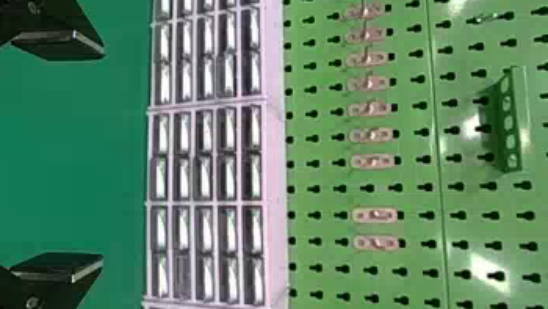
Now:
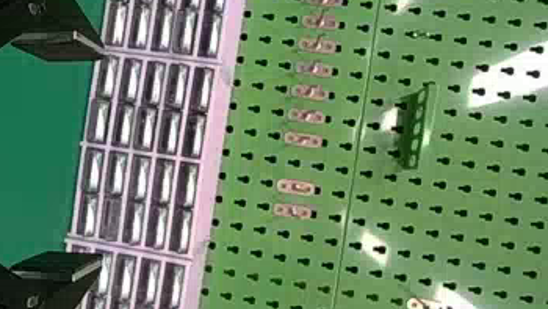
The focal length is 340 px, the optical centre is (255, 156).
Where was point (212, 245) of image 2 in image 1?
[293, 292]
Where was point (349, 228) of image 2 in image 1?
[450, 254]
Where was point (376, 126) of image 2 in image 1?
[455, 130]
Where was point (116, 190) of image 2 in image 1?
[183, 245]
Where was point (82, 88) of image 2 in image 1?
[139, 150]
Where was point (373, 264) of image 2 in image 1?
[492, 295]
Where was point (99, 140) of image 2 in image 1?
[161, 197]
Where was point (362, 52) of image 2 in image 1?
[419, 54]
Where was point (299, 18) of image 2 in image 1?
[342, 36]
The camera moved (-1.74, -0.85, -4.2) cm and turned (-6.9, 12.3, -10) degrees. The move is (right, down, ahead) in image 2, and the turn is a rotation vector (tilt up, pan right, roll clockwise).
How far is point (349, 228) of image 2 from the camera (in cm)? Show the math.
Match in image 1: (450, 254)
Lens distortion: small
Corrected for the turn = (450, 254) rotated by (6.9, -12.3, 10) degrees = (345, 227)
Shift in x = 345 - 349 = -4 px, too small to triangulate
Depth by eye ≈ 69.0 cm
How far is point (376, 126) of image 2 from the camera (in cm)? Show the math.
Match in image 1: (455, 130)
Lens distortion: small
Corrected for the turn = (455, 130) rotated by (6.9, -12.3, 10) degrees = (373, 119)
Shift in y = 119 - 126 = -7 px, too small to triangulate
Depth by eye ≈ 71.3 cm
